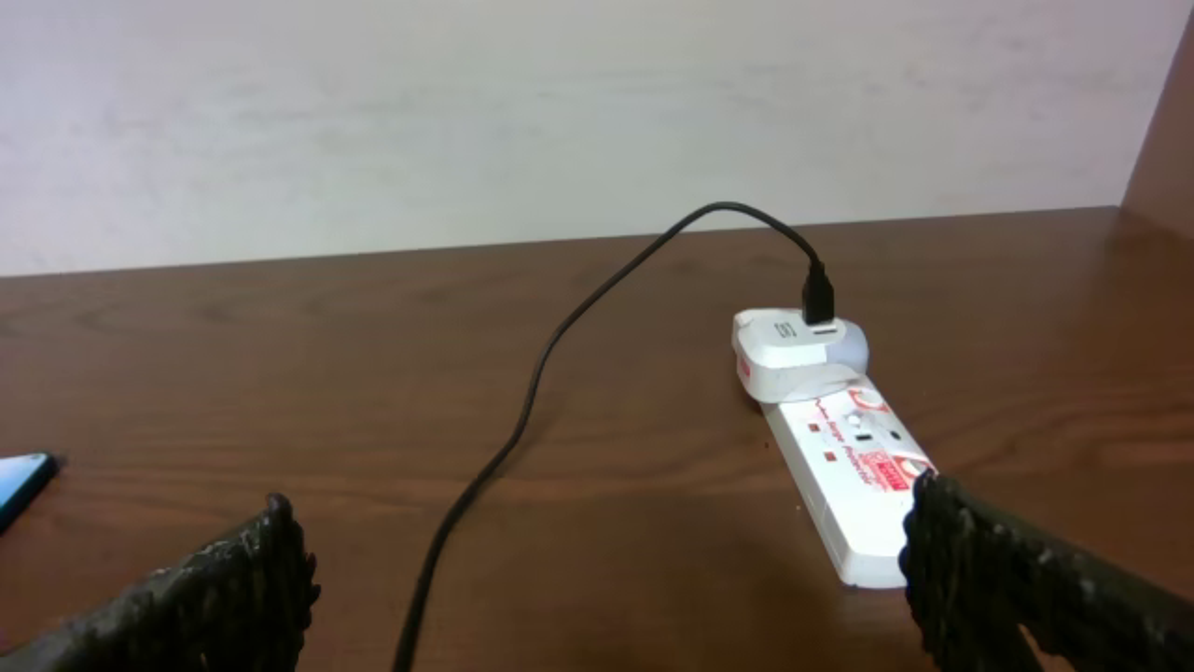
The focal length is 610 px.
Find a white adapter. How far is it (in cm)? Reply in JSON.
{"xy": [855, 458], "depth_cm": 30.2}
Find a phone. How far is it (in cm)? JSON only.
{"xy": [27, 469], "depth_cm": 35.2}
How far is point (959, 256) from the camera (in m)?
0.545
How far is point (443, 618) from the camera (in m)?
0.269
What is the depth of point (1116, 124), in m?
0.583
